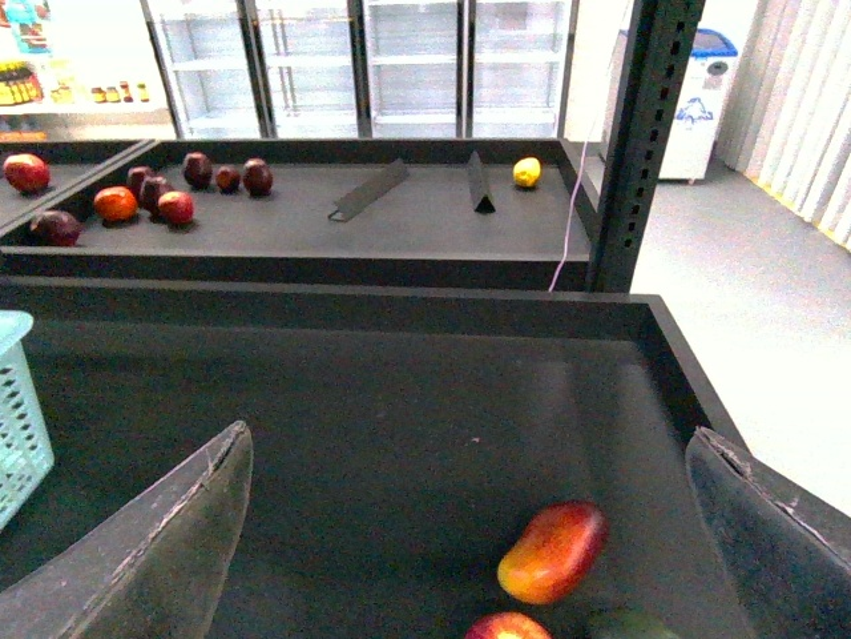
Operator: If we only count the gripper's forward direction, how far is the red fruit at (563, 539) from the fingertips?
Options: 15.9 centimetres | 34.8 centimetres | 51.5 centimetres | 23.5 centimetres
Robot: 23.5 centimetres
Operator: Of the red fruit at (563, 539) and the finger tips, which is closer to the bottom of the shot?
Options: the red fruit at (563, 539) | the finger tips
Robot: the red fruit at (563, 539)
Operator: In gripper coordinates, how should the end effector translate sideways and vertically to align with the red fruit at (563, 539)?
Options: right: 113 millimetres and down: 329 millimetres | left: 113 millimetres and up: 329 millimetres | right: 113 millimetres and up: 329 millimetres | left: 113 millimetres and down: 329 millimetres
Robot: right: 113 millimetres and down: 329 millimetres
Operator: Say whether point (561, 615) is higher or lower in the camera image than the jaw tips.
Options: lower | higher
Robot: lower
